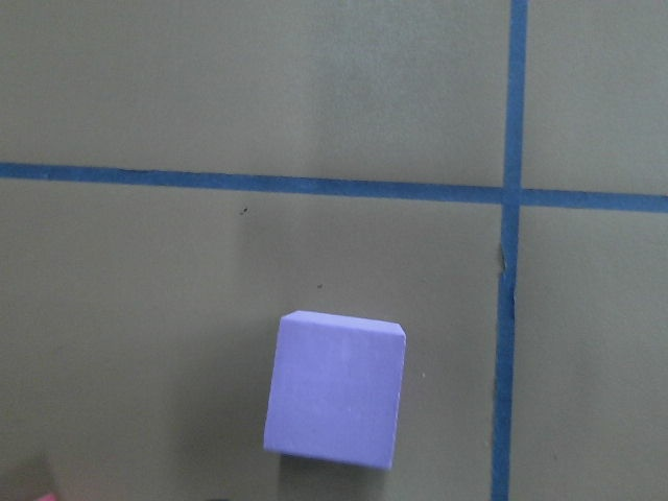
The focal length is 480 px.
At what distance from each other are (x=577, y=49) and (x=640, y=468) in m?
0.243

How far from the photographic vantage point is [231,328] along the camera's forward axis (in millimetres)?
288

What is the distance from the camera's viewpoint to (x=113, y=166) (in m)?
0.300

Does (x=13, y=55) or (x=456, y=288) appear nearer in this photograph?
(x=456, y=288)

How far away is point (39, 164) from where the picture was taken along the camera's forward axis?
11.94 inches

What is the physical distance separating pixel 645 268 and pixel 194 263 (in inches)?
10.37

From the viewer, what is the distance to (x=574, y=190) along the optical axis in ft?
0.923

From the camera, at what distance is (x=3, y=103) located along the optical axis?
308 mm

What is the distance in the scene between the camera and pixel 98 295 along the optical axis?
0.967 ft

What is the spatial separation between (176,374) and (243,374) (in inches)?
1.59

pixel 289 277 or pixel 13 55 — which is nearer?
pixel 289 277

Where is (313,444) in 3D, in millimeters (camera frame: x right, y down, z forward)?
(-10, 89, 220)

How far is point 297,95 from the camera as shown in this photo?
296mm

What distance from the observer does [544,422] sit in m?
0.273

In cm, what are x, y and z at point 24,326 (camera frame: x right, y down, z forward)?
(-19.1, 4.8, 29.6)

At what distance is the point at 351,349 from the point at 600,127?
0.652 feet

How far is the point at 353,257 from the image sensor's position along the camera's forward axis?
287 millimetres

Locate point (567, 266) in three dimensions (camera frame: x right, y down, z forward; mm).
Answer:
(134, 10, 278)

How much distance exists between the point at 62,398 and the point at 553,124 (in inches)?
13.26

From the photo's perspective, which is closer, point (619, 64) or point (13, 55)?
point (619, 64)

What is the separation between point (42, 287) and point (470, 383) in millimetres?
265
